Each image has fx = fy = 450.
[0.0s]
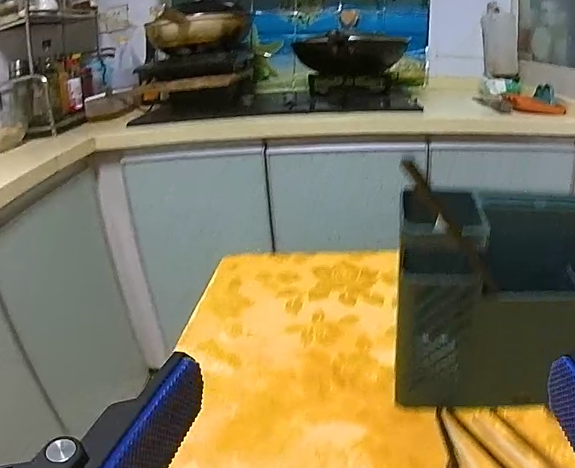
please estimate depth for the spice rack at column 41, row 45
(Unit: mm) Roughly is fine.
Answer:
It's roughly 1126 mm from the lens.
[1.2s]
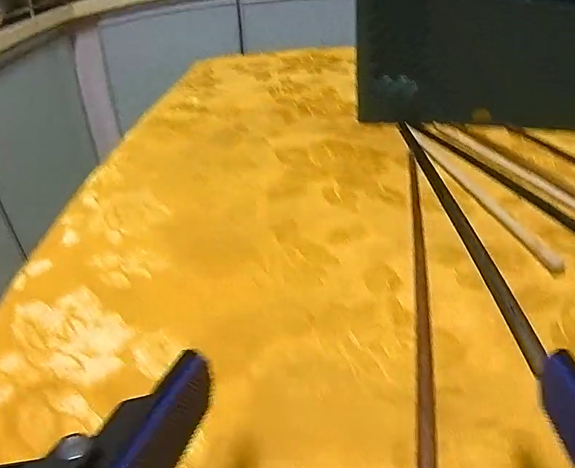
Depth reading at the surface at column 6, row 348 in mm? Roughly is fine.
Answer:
The surface at column 6, row 348 sits about 196 mm away.
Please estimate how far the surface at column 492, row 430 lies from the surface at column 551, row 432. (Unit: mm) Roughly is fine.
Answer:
It comes to 23 mm.
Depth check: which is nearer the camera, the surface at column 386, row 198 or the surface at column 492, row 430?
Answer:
The surface at column 492, row 430 is nearer.
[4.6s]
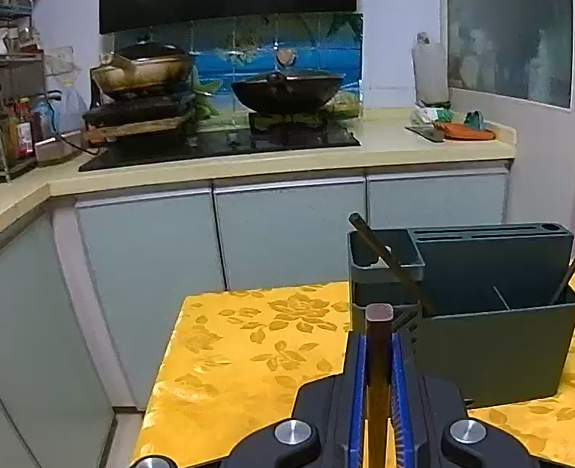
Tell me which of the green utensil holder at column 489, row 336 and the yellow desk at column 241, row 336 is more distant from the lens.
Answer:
The yellow desk is more distant.
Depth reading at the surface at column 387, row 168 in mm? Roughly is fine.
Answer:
Approximately 1041 mm.
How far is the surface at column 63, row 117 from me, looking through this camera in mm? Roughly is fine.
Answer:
1353 mm.
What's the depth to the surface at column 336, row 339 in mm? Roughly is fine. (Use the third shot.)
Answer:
Around 524 mm.
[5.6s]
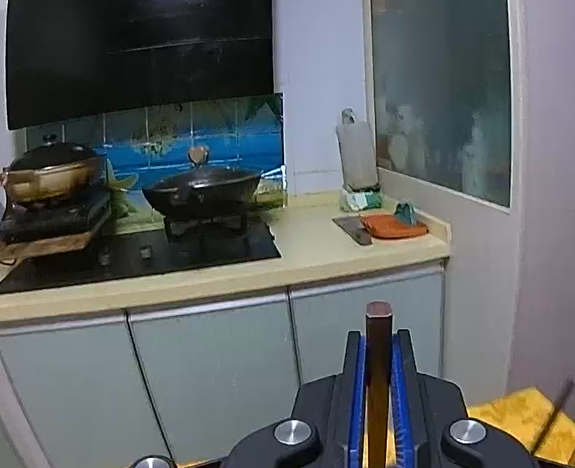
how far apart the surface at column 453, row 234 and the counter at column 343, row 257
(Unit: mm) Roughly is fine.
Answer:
Close to 262 mm.
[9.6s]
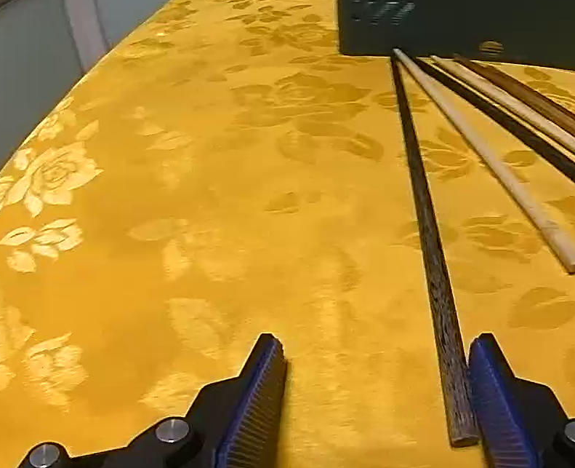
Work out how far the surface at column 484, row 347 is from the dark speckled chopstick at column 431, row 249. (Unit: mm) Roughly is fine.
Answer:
About 54 mm, straight-line.
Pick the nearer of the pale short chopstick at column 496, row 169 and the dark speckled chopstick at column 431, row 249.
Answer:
The dark speckled chopstick is the nearer one.
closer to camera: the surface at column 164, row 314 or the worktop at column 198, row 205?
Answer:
I'd say the surface at column 164, row 314.
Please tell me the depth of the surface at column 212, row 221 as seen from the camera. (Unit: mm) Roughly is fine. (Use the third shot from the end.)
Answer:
1067 mm or so.
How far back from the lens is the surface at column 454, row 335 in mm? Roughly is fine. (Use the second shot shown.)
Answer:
Maybe 176 mm.
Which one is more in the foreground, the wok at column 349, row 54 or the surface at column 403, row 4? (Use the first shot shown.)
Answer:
It's the wok at column 349, row 54.
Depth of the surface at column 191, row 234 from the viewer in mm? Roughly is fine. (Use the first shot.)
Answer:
Approximately 1093 mm.
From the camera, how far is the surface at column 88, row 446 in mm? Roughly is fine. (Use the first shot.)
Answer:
Estimated at 75 mm.
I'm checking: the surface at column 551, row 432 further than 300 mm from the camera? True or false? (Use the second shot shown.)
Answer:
False.
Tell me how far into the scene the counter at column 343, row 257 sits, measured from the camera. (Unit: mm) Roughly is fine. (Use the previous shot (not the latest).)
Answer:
It's about 1002 mm away.
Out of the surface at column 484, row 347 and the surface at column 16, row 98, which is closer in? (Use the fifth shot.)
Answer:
That's the surface at column 484, row 347.
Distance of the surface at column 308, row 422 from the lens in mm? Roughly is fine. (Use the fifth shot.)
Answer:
I'd estimate 115 mm.
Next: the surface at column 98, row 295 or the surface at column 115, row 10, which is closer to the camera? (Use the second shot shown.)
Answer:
The surface at column 98, row 295 is nearer the lens.
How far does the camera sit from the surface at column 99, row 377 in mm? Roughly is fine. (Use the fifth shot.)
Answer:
Roughly 134 mm.
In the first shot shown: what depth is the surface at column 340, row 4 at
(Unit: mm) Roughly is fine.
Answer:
That's 1328 mm.
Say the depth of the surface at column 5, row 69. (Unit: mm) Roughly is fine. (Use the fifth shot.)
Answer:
Approximately 725 mm.
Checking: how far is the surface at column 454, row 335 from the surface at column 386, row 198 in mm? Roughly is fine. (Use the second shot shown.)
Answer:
Estimated: 112 mm.
